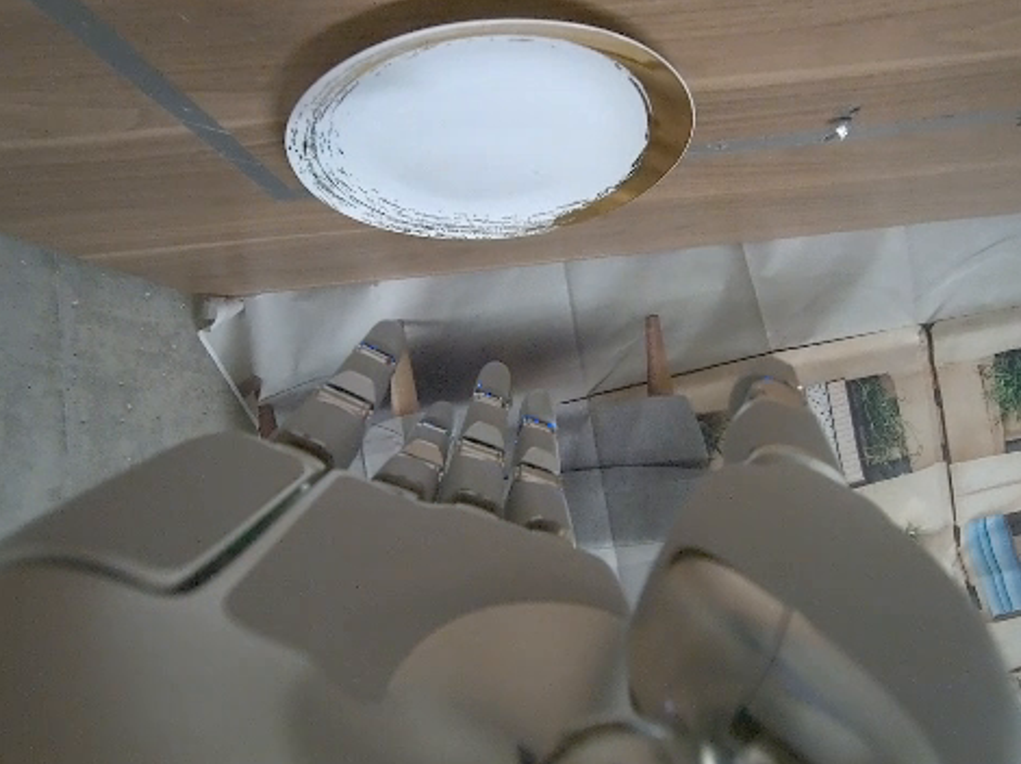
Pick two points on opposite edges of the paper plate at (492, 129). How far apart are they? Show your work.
Physical size ≈ 24.3 cm
Opposite edges: (287, 129), (691, 129)
Size in the image = 691 - 287 = 404 px
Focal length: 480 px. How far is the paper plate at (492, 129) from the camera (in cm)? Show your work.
Depth = focal length · physical size / size in the image = 480 · 24.3 / 404 = 28.9 cm
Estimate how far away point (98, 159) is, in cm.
30.4
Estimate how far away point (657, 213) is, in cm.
50.9
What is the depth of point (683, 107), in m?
0.290
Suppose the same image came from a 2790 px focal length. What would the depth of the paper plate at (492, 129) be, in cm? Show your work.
Depth = focal length · physical size / size in the image = 2790 · 24.3 / 404 = 167.8 cm
